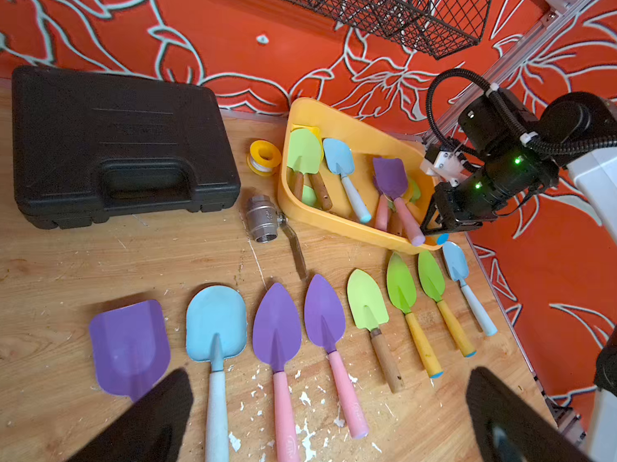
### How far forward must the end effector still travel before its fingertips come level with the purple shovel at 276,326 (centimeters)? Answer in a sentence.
The forward offset of the purple shovel at 276,326 from the gripper's fingertips along the gripper's axis is 23.4 cm.

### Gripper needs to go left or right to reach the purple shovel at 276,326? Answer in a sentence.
To reach the purple shovel at 276,326, the hand has to go left.

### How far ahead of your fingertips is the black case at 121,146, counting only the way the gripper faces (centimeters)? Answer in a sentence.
Ignoring sideways offset, the black case at 121,146 is ahead of the fingertips along the approach axis by 28.8 cm.

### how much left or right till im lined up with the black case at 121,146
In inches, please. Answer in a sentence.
The left-right offset of the black case at 121,146 with respect to the end effector is 10.1 in to the left.

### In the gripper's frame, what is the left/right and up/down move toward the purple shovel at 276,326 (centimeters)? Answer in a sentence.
The alignment correction needed for the purple shovel at 276,326 in the gripper's own frame is 7.2 cm to the left and 21.7 cm down.

